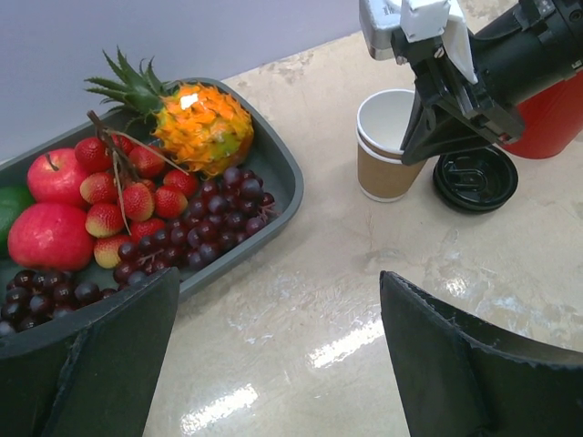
the cup seen at x=386, y=150 depth estimate: 33.5cm.
measured depth of the point at x=217, y=253: 35.3cm.
